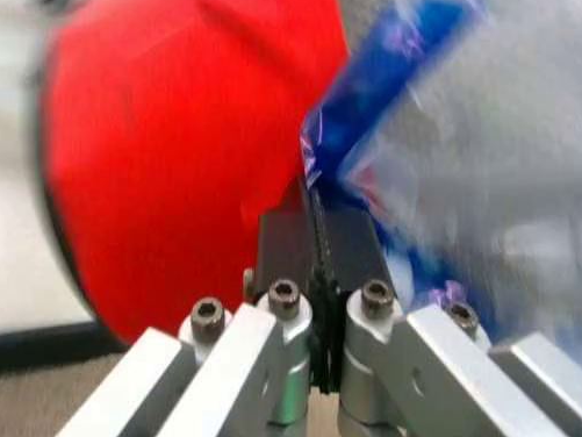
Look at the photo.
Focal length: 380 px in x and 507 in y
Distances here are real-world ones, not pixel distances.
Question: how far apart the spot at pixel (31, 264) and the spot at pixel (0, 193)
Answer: 7.7 centimetres

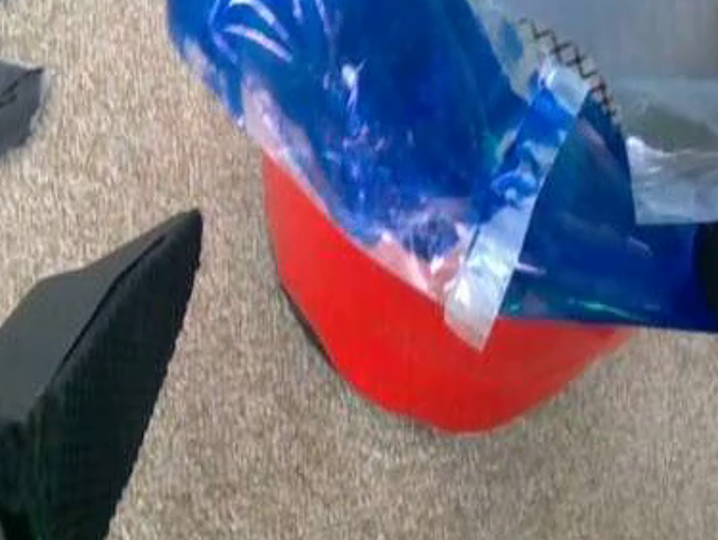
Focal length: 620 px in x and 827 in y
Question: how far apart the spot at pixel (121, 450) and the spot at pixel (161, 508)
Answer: 17.4 centimetres

